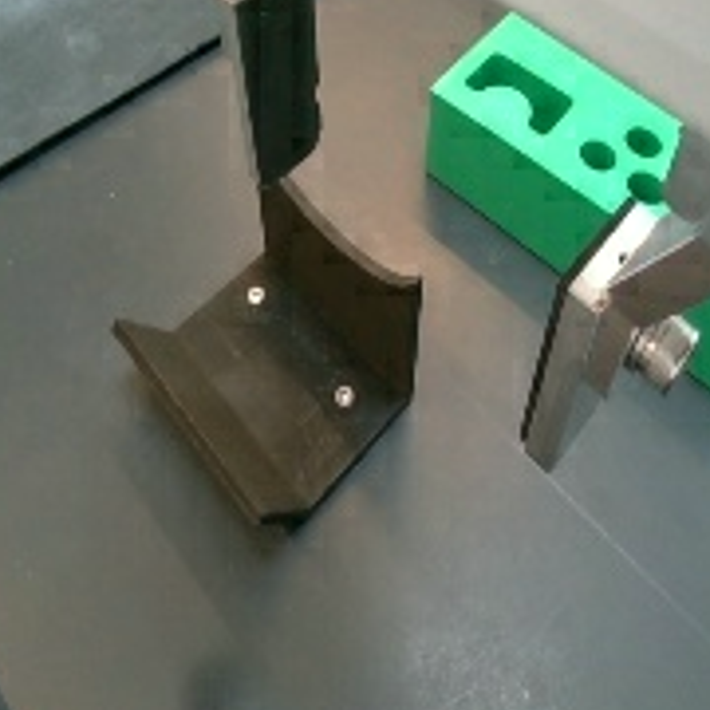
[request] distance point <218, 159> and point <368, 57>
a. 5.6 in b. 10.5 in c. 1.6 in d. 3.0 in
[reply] a.
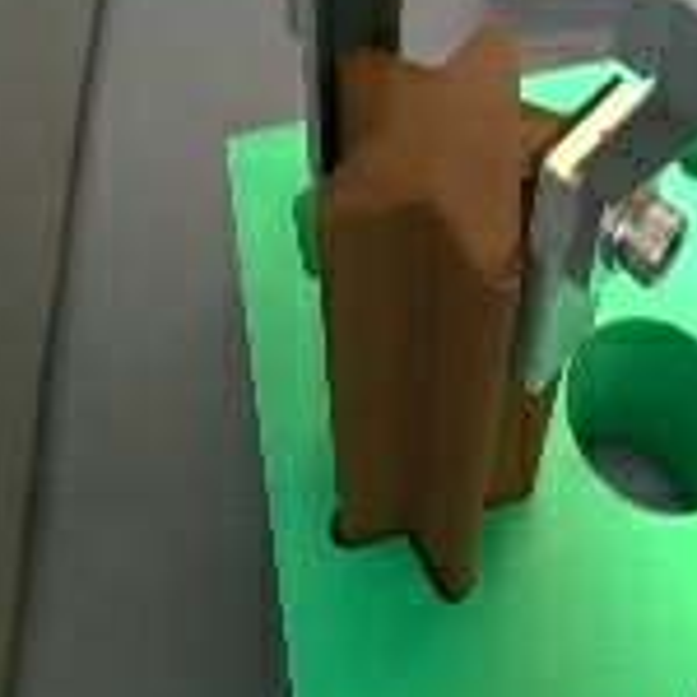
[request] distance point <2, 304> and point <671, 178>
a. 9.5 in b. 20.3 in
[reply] a.
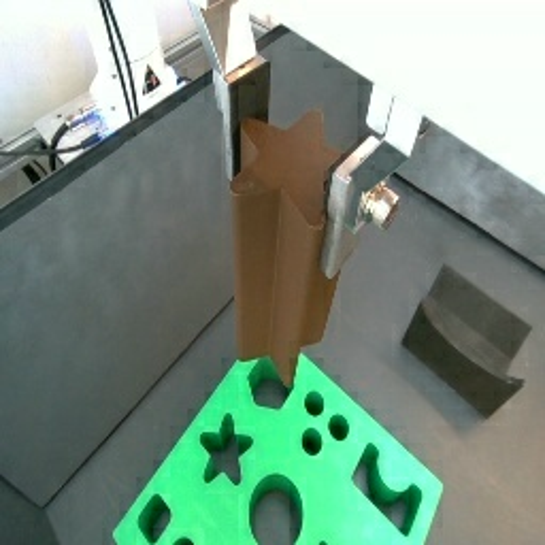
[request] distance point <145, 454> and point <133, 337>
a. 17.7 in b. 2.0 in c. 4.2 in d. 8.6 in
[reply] c.
